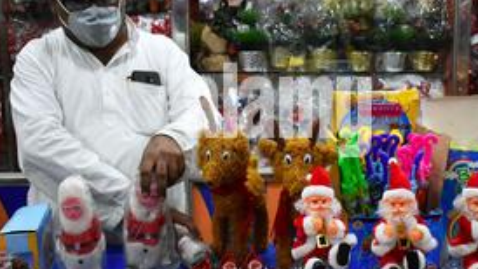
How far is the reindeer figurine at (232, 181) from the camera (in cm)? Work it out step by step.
Opposite edges: (226, 115), (251, 258)
True size ≈ 29.3 cm
Apparent size = sqrt((251 - 226)^2 + (258 - 115)^2) = 145 px
Focal length ≈ 630 px
Distance from the camera = focal length * true size / apparent size = 630 * 29.3 / 145 = 127.3 cm
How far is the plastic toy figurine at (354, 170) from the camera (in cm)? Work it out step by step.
Opposite edges: (348, 126), (355, 215)
True size ≈ 18.3 cm
Apparent size = sqrt((355 - 348)^2 + (215 - 126)^2) = 89 px
Distance from the camera = focal length * true size / apparent size = 630 * 18.3 / 89 = 129.5 cm
